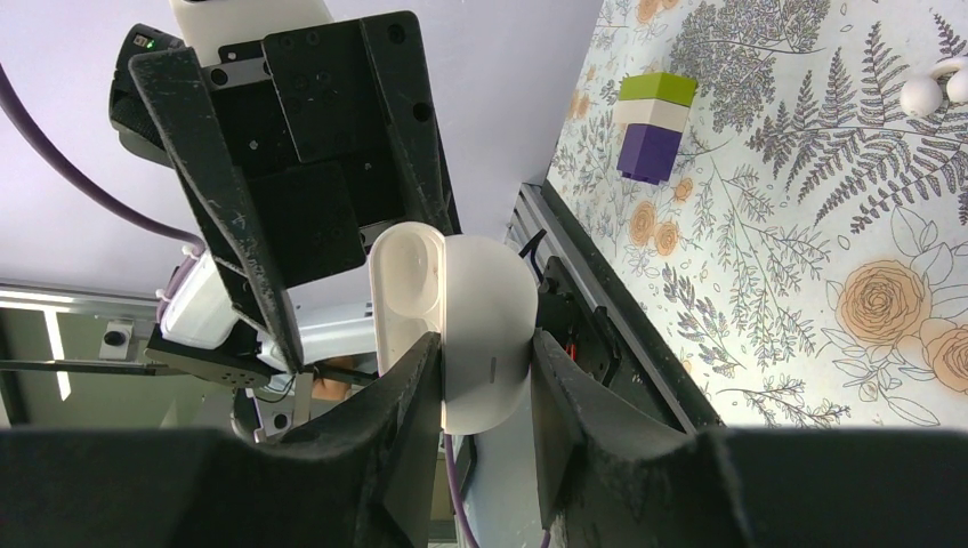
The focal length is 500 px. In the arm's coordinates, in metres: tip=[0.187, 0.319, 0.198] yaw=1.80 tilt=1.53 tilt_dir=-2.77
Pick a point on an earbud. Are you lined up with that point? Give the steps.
Earbud: at (922, 97)
Spot straight below the gripper: (486, 340)
Offset right in the picture ≈ 0.052 m
Offset up in the picture ≈ 0.112 m
Picture right, in the arm's axes = (cos(yaw), sin(yaw)) = (cos(1.80), sin(1.80)) = (-0.227, 0.974)
Picture up, in the arm's axes = (-sin(yaw), cos(yaw)) = (-0.974, -0.227)
Move = offset right × picture right + offset up × picture up = 0.052 × (-0.227, 0.974) + 0.112 × (-0.974, -0.227) = (-0.121, 0.025) m
Goal = tip + move = (0.187, 0.319) + (-0.121, 0.025) = (0.066, 0.344) m
Distance to move = √((-0.121)² + 0.025²) = 0.124 m
Lined up (within 0.02 m)? 0.124 ≥ 0.02, so no
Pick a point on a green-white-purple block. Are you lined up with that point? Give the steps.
Green-white-purple block: at (650, 147)
Spot straight below the gripper: (486, 340)
Offset right in the picture ≈ -0.098 m (measured in the arm's xy plane; from this camera angle, the point appears right of the landing spot)
Offset up in the picture ≈ 0.226 m
Picture right, in the arm's axes = (cos(yaw), sin(yaw)) = (cos(1.80), sin(1.80)) = (-0.227, 0.974)
Picture up, in the arm's axes = (-sin(yaw), cos(yaw)) = (-0.974, -0.227)
Move = offset right × picture right + offset up × picture up = -0.098 × (-0.227, 0.974) + 0.226 × (-0.974, -0.227) = (-0.198, -0.147) m
Goal = tip + move = (0.187, 0.319) + (-0.198, -0.147) = (-0.011, 0.172) m
Distance to move = √((-0.198)² + (-0.147)²) = 0.247 m
Lined up (within 0.02 m)? 0.247 ≥ 0.02, so no
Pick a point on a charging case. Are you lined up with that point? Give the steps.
Charging case: at (452, 282)
Spot straight below the gripper: (486, 340)
Offset right in the picture ≈ 0.028 m (measured in the arm's xy plane; from this camera angle, the point appears left of the landing spot)
Offset up in the picture ≈ 0.002 m
Picture right, in the arm's axes = (cos(yaw), sin(yaw)) = (cos(1.80), sin(1.80)) = (-0.227, 0.974)
Picture up, in the arm's axes = (-sin(yaw), cos(yaw)) = (-0.974, -0.227)
Move = offset right × picture right + offset up × picture up = 0.028 × (-0.227, 0.974) + 0.002 × (-0.974, -0.227) = (-0.008, 0.027) m
Goal = tip + move = (0.187, 0.319) + (-0.008, 0.027) = (0.179, 0.346) m
Distance to move = √((-0.008)² + 0.027²) = 0.028 m
Lined up (within 0.02 m)? 0.028 ≥ 0.02, so no
